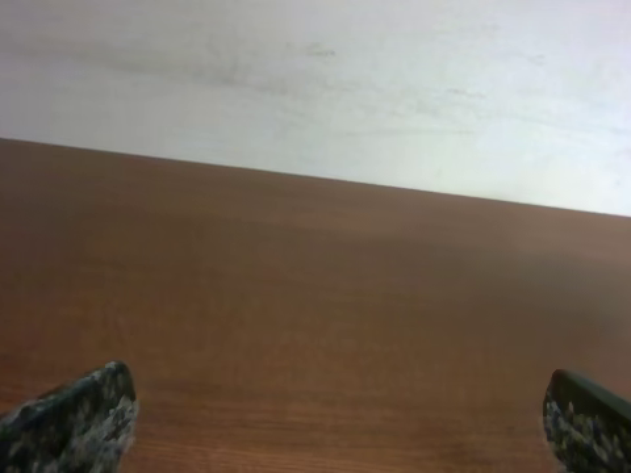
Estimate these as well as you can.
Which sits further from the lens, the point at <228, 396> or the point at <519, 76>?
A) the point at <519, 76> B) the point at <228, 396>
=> A
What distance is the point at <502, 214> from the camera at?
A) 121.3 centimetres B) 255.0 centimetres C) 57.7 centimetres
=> C
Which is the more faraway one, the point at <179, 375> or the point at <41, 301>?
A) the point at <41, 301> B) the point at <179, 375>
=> A
